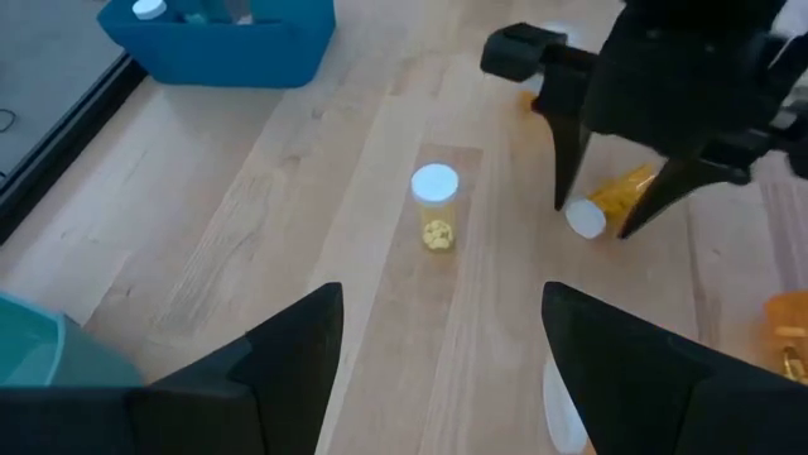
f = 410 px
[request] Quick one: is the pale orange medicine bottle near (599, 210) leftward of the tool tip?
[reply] no
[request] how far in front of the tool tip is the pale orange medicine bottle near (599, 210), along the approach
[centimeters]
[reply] Something like 13.6 cm.
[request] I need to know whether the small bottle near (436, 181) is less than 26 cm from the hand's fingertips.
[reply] yes
